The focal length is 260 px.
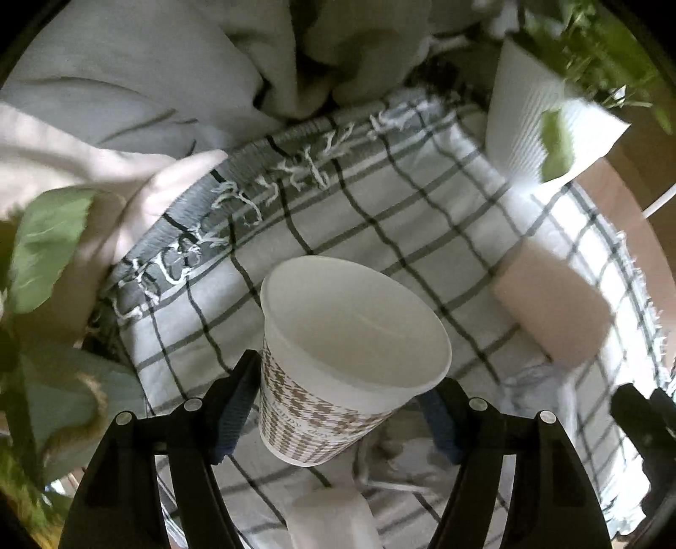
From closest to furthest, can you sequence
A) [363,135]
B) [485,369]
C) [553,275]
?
1. [553,275]
2. [485,369]
3. [363,135]

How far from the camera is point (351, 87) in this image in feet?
0.647

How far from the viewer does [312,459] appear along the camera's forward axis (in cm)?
10.2

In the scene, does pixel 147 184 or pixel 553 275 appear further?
pixel 147 184

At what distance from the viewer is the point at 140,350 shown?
22.9 centimetres

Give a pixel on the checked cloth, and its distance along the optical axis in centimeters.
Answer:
[380, 237], 23.0 centimeters

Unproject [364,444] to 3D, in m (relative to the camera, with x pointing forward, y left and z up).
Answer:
(0.145, -0.019, -0.102)

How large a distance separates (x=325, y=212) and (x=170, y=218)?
0.507ft

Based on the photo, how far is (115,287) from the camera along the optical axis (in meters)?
0.207

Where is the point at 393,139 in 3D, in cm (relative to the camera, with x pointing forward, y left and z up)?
(25.2, -6.5, 16.5)

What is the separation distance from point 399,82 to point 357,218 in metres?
0.176

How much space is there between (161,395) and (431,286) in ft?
0.963

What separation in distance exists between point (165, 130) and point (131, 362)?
263mm

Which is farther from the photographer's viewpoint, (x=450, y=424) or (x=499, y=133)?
(x=499, y=133)

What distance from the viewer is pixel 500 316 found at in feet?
0.654

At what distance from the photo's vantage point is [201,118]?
0.155 metres

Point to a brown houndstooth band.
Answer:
[325,414]

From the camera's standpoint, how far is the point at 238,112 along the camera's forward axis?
0.540 feet

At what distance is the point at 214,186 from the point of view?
0.216 meters
